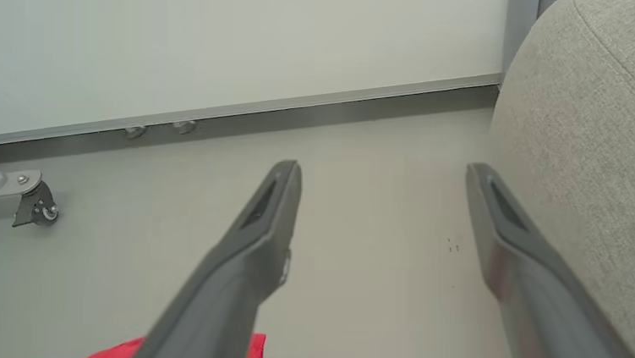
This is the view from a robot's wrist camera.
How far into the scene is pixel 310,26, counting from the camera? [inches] 23.9in from the camera.
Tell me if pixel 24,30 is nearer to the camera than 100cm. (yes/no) yes
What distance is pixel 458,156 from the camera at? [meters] Depth: 0.639m.
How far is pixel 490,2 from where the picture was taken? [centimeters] About 55.3cm from the camera.
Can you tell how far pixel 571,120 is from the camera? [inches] That's 8.9in.
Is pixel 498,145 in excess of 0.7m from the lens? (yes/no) no
